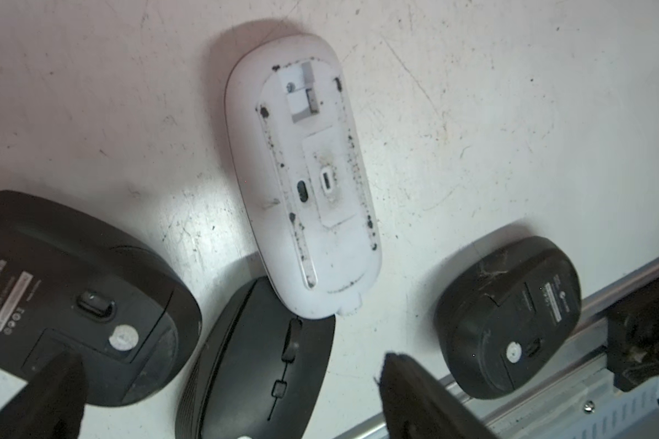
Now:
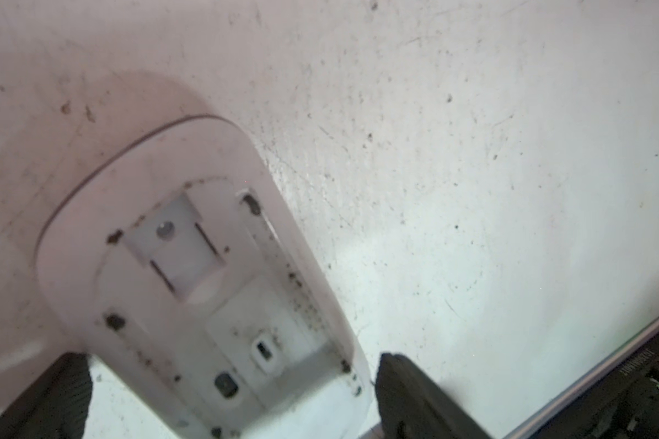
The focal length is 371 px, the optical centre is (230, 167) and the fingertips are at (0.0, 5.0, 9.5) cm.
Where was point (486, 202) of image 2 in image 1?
[552, 64]
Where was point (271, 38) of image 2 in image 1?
out of view
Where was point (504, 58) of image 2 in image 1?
out of view
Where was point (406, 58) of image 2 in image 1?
out of view
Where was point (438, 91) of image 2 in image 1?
out of view
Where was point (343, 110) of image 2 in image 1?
out of view
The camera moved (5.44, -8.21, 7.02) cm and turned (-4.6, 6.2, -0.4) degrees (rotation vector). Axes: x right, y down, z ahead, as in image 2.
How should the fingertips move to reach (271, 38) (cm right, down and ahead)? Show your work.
Match in image 1: out of view, so can't triangulate
Depth by eye ~ 9.4 cm
Right of the camera ~ 1.0 cm
Down from the camera ~ -3.1 cm
From the fingertips = (right, down, depth) - fingertips = (1.0, -3.1, 9.4) - (0.0, 5.0, 9.5) = (1.0, -8.1, -0.1) cm
Between the fingers? no
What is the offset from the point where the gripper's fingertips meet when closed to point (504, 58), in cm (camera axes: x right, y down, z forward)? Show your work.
Match in image 1: out of view, so can't triangulate
Depth by eye ~ 12.8 cm
Right of the camera ~ 9.5 cm
Down from the camera ~ -3.5 cm
From the fingertips = (right, down, depth) - fingertips = (9.5, -3.5, 12.8) - (0.0, 5.0, 9.5) = (9.5, -8.5, 3.3) cm
Between the fingers? no
